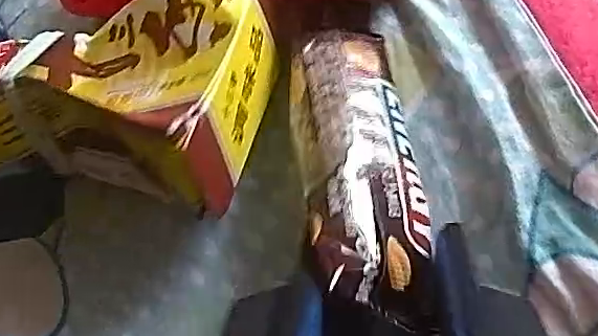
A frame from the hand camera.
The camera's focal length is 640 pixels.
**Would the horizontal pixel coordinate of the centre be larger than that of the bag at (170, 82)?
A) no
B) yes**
B

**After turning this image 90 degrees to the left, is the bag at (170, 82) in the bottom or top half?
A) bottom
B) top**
A

